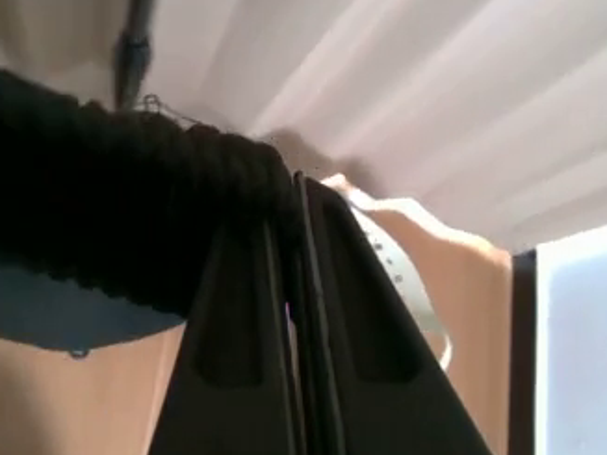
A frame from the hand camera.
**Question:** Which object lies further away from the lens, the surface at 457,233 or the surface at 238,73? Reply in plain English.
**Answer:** The surface at 457,233.

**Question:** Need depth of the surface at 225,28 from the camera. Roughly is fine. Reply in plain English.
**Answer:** Roughly 992 mm from the viewpoint.

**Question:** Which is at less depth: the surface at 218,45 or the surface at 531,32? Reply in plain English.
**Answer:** The surface at 531,32 is closer.

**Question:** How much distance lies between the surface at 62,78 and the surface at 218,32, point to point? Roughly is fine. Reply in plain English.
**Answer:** approx 307 mm

